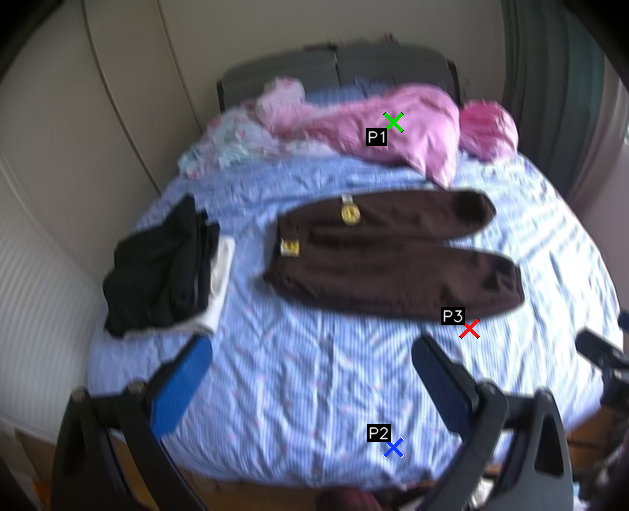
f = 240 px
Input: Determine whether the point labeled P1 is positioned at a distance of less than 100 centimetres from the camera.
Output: yes
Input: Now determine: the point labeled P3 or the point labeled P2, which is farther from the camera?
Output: The point labeled P3 is further.
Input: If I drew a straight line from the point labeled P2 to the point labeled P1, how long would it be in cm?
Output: Just about 82.1 centimetres.
